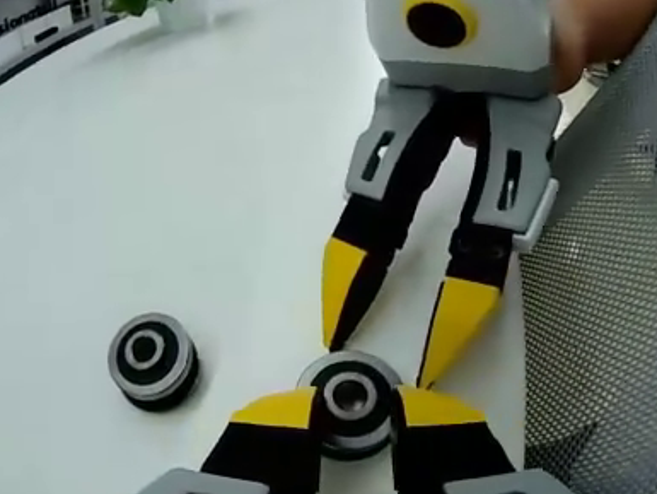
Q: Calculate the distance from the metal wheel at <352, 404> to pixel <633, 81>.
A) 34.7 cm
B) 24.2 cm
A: B
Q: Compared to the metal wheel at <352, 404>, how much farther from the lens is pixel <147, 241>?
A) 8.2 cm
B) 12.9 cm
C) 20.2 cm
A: A
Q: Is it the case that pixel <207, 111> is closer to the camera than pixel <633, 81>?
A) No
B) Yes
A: A
